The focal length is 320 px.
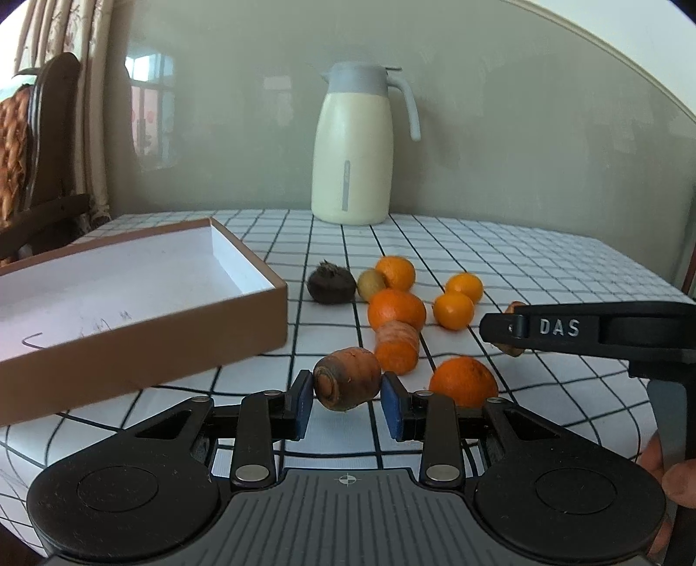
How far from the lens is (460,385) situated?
0.502 ft

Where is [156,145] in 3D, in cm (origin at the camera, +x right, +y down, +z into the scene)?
(-40.2, -32.6, 53.9)

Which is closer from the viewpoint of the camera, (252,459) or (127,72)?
(252,459)

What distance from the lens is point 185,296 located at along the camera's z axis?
0.271 m

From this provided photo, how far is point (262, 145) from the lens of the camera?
56.6 cm

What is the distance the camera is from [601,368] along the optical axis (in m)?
0.207

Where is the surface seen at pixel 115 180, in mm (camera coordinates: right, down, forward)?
(-525, -273, 557)

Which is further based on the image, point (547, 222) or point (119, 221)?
point (547, 222)

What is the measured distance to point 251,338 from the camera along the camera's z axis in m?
0.203

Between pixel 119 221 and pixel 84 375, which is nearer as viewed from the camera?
pixel 84 375

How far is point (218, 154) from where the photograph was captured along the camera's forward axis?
0.565 meters

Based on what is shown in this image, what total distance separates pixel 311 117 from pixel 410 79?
0.213 metres

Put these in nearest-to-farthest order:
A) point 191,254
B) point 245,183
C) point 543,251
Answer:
1. point 191,254
2. point 543,251
3. point 245,183

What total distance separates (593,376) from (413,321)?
160mm

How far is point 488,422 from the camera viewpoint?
0.272ft

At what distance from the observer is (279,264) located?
1.165 feet

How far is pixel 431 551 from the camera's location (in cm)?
3.9

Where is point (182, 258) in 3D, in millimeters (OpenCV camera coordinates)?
(-191, -49, 341)

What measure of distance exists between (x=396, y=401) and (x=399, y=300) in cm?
12.5

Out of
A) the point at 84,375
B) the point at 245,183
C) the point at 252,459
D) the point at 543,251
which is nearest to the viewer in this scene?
the point at 252,459

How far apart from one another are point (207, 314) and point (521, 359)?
0.224 meters

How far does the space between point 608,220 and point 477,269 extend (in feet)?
2.134

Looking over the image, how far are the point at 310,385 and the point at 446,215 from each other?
608mm
